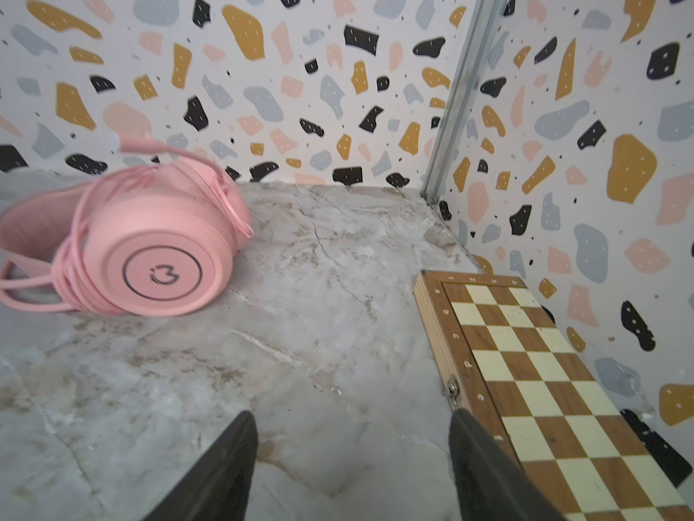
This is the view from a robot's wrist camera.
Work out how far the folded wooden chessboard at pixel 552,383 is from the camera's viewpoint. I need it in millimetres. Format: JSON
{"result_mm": 229}
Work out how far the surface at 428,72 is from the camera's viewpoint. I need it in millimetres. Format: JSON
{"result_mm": 463}
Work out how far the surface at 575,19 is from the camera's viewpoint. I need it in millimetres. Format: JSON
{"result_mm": 322}
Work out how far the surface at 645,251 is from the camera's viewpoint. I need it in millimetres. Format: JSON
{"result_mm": 268}
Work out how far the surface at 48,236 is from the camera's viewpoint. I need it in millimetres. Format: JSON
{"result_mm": 292}
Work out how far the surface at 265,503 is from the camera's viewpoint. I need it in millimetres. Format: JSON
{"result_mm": 175}
